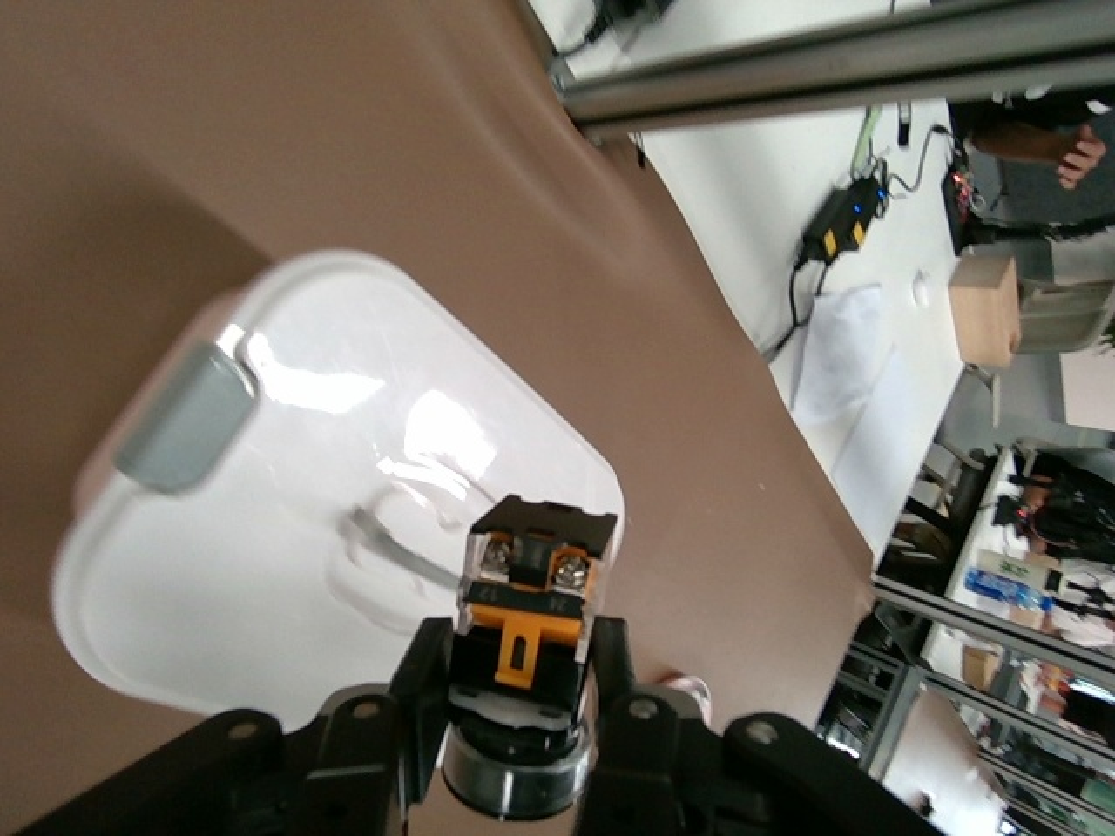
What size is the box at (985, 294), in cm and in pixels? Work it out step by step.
Physical size ≈ 23.1 cm
Endpoints: (985, 256), (985, 364)
Apparent size = 364 - 256 = 108 px
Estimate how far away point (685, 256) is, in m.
0.73
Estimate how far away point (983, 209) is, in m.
1.37
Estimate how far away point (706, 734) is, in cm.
11.9
